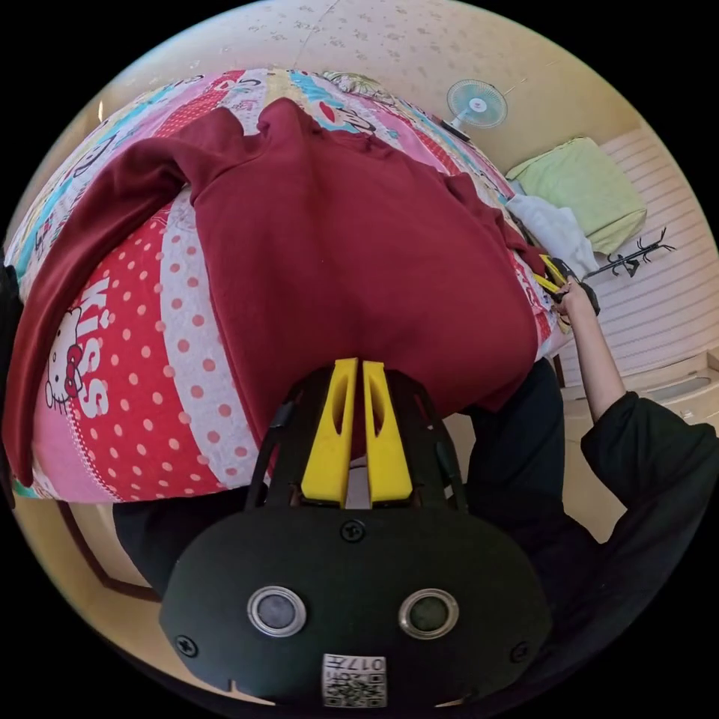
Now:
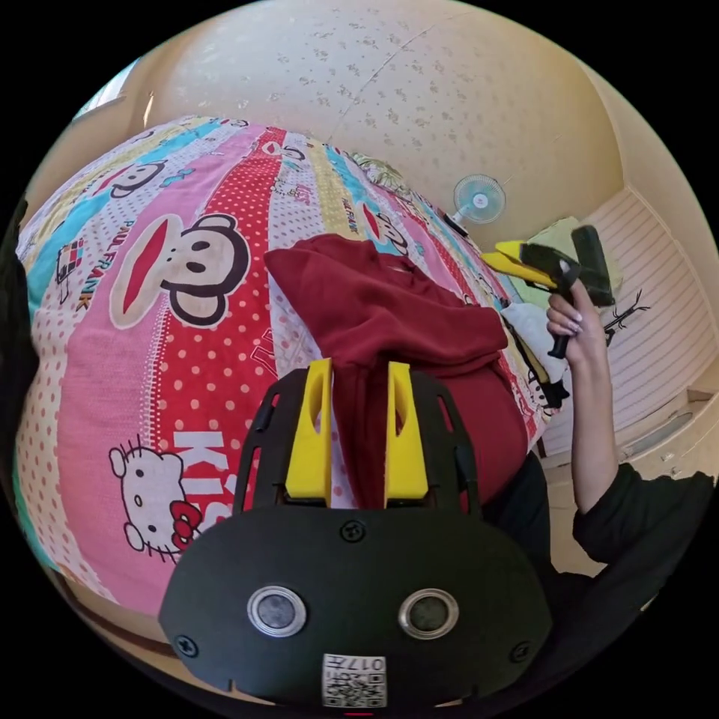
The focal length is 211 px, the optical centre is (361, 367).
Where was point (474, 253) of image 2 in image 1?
[477, 155]
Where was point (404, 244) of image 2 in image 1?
[370, 128]
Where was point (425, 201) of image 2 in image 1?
[416, 108]
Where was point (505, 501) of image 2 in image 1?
[511, 412]
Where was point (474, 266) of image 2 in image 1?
[474, 164]
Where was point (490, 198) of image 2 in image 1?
[489, 103]
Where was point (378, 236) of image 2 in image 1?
[334, 120]
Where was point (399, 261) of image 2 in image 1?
[355, 135]
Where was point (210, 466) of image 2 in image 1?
[96, 307]
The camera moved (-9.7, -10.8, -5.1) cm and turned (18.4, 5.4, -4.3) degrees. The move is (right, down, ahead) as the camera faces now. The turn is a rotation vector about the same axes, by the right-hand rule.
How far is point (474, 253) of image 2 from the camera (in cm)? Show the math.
In image 1: (477, 155)
Lens distortion: too large to triangulate
Depth ≈ 113.2 cm
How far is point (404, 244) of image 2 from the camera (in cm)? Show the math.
In image 1: (370, 128)
Lens distortion: too large to triangulate
Depth ≈ 53.1 cm
